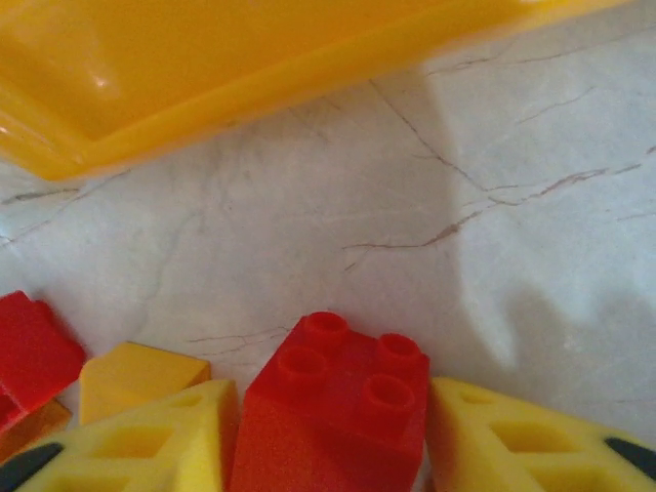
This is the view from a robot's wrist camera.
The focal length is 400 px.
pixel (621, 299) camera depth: 7.7 cm
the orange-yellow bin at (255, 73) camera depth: 5.0 cm
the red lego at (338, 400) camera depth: 7.1 cm
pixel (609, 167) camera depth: 7.2 cm
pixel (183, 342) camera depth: 11.2 cm
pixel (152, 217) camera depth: 10.3 cm
